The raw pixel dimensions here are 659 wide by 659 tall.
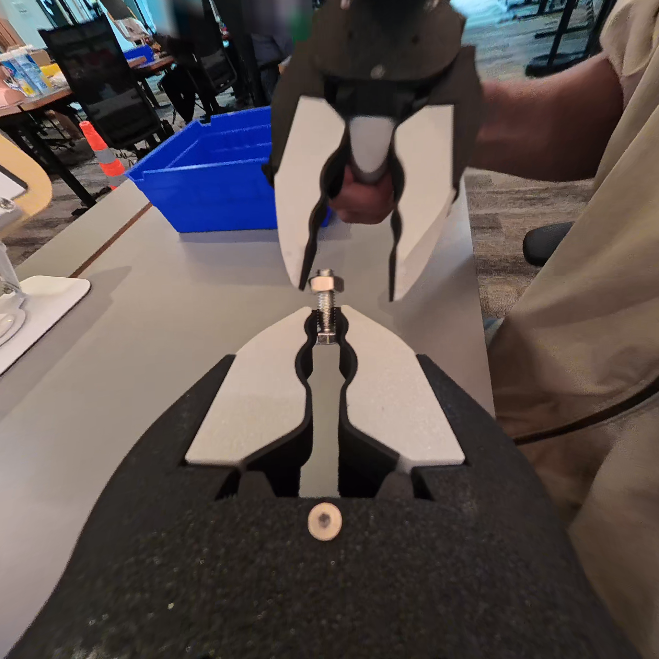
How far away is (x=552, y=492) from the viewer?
233 millimetres

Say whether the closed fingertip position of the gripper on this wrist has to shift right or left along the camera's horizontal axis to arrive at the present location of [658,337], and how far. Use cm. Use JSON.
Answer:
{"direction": "right", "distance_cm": 20.4}

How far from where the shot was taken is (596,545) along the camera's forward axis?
7.59 inches

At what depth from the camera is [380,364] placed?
0.298 ft

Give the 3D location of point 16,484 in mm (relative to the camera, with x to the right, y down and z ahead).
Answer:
(-275, 137, 243)

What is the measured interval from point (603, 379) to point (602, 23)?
3677mm

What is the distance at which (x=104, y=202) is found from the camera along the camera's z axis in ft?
2.021

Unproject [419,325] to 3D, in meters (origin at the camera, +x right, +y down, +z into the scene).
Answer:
(0.087, -0.004, 0.269)

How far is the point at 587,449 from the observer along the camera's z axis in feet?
0.727

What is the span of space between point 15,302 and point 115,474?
0.554 meters

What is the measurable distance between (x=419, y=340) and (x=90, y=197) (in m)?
3.181

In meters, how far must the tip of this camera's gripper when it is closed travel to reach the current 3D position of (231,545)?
0.108

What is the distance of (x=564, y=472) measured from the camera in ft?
0.759

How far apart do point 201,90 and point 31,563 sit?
402.9 cm

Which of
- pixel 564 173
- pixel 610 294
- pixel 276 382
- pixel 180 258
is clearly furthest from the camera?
pixel 180 258

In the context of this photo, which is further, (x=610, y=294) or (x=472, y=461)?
(x=610, y=294)

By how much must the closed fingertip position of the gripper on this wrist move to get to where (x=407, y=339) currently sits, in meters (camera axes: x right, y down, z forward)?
(0.075, 0.019, 0.119)

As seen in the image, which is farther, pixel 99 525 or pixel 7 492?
pixel 7 492

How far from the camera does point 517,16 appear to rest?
13.142ft

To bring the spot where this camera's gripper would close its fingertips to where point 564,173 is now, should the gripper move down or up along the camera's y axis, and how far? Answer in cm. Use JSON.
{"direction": "up", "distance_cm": 14.6}

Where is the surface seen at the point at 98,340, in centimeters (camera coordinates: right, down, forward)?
(-28.4, 1.3, 34.0)

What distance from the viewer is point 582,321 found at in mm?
222

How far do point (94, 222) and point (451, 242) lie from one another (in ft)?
2.204

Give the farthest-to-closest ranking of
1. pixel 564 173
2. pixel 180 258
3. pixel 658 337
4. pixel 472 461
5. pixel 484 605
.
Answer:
pixel 180 258 > pixel 564 173 > pixel 658 337 > pixel 472 461 > pixel 484 605

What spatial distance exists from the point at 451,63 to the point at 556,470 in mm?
300

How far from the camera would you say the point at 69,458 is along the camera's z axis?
0.818 feet

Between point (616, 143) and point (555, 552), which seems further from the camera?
point (616, 143)
